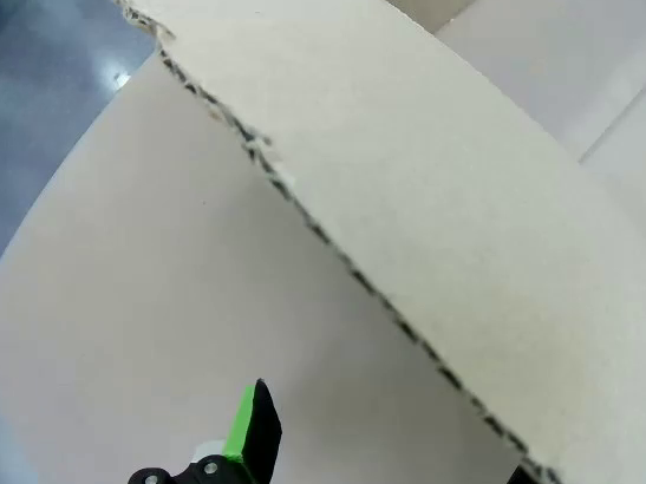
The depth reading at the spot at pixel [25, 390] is 12.8 inches.
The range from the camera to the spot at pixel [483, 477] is 8.5 inches.
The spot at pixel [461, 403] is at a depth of 8.9 inches.
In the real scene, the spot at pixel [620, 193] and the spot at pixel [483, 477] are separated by 7.4 inches, point to point.
